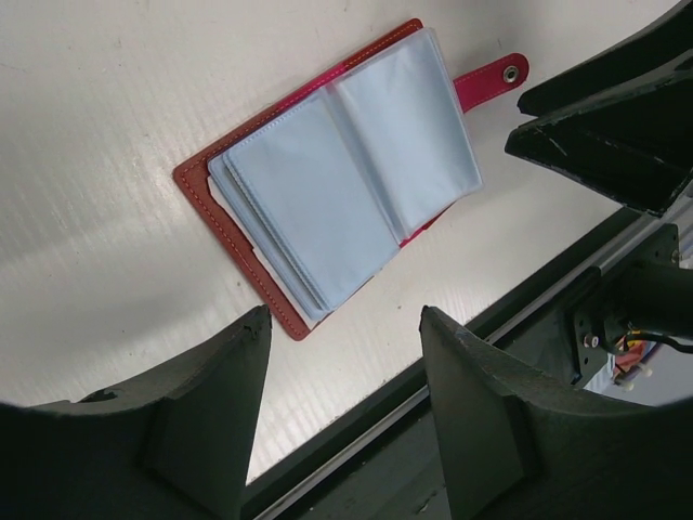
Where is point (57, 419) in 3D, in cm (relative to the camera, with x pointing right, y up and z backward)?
(-3.0, -1.5, -4.3)

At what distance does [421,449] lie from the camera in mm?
285

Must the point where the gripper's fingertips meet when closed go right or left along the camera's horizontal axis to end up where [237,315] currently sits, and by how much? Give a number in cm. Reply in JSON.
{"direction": "left", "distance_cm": 5.1}

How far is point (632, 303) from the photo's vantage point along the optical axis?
377mm

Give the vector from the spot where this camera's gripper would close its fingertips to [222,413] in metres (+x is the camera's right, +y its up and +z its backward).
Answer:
(-0.026, -0.015, 0.056)

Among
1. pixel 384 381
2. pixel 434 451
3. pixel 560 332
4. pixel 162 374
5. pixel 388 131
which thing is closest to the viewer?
pixel 162 374

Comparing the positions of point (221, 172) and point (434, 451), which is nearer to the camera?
point (221, 172)

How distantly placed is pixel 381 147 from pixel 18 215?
0.160 m

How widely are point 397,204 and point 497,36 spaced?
5.40 inches

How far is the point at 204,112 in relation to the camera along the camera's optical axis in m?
0.180

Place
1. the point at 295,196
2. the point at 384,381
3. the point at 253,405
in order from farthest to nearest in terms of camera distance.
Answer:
the point at 384,381
the point at 295,196
the point at 253,405

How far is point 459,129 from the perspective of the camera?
23.6 centimetres

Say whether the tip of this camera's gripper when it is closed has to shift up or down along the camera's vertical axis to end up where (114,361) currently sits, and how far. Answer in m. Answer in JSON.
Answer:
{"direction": "down", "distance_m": 0.022}

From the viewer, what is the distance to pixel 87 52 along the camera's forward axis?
0.508ft

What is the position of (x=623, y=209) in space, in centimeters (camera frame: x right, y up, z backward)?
(25.7, 5.4, -39.5)

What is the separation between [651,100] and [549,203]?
0.153 m

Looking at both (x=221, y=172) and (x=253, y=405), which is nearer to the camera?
(x=253, y=405)

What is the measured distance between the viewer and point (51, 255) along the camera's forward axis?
15.8cm

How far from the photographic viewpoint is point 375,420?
26.5 cm

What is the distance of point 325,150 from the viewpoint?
0.204m

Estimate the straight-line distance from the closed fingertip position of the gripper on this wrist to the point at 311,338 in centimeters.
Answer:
8.3

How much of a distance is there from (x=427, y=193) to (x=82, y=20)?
0.572 feet

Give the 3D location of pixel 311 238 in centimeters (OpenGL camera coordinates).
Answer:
(-1.8, 1.4, -20.7)

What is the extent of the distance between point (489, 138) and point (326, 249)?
14.6cm

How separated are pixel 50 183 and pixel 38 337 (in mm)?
58

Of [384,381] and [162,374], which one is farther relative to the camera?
[384,381]

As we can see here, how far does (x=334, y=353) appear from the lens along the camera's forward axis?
0.780 ft
